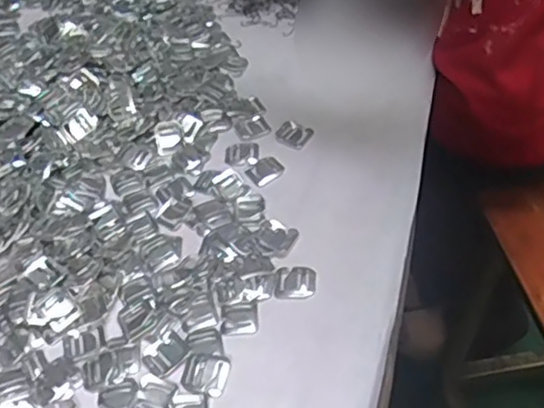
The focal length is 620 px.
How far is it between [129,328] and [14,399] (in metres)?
0.100

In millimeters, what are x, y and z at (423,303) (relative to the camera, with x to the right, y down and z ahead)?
(321, 212, 1323)

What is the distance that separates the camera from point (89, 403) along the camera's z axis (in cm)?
47.9

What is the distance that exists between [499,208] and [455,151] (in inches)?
3.57

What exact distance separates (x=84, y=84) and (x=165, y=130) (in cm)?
11.6

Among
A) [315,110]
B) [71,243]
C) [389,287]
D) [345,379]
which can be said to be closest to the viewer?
[345,379]

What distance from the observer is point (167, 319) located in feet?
1.710

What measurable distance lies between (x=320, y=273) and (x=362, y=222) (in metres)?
0.066

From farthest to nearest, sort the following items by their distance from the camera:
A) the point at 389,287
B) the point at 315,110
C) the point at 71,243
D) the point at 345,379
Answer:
the point at 315,110, the point at 71,243, the point at 389,287, the point at 345,379

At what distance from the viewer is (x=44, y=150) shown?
0.648 metres

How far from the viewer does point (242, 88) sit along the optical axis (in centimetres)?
72.2

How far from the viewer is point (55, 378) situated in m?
0.493

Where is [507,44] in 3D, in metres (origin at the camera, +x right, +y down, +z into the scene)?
(0.225, -0.152, 0.595)

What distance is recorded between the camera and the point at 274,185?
611mm

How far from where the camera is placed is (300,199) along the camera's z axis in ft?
1.952

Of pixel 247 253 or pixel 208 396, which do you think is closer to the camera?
pixel 208 396

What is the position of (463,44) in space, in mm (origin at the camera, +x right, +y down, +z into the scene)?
(200, -167, 651)

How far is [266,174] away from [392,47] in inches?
9.46

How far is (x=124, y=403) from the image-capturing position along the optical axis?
477mm

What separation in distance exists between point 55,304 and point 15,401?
85 mm

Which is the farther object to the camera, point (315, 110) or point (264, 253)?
point (315, 110)

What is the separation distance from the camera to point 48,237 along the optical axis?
584mm

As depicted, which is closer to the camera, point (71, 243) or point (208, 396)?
point (208, 396)
